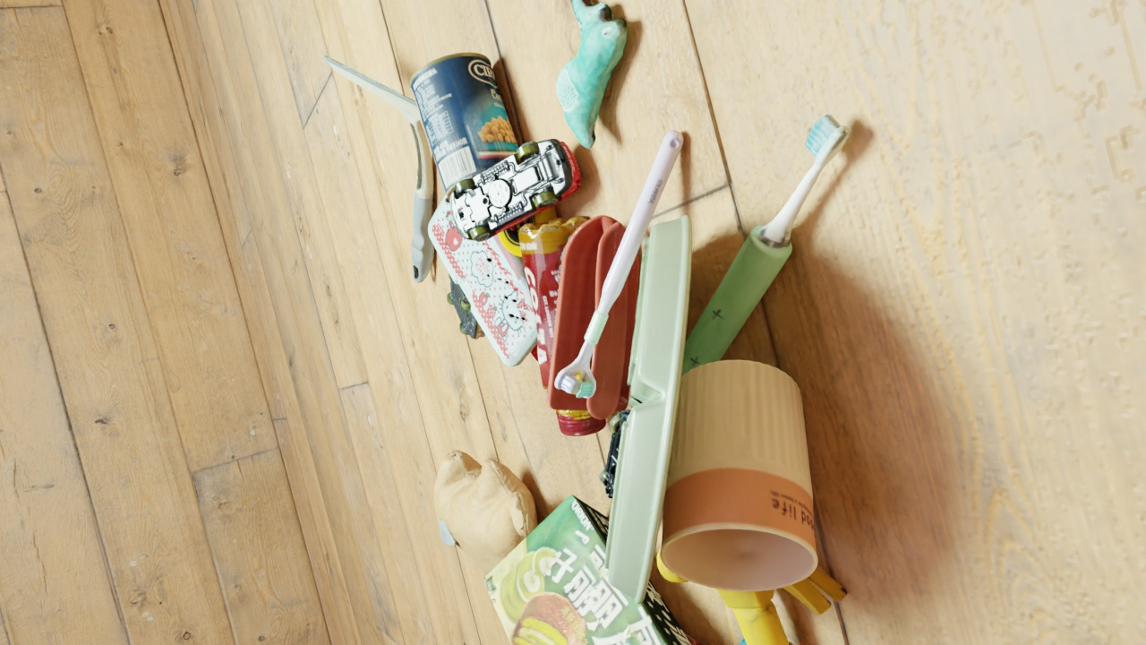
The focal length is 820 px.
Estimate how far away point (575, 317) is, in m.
0.57
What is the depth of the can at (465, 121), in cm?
72.5
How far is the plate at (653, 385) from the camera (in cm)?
49.5
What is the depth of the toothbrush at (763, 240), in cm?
49.0
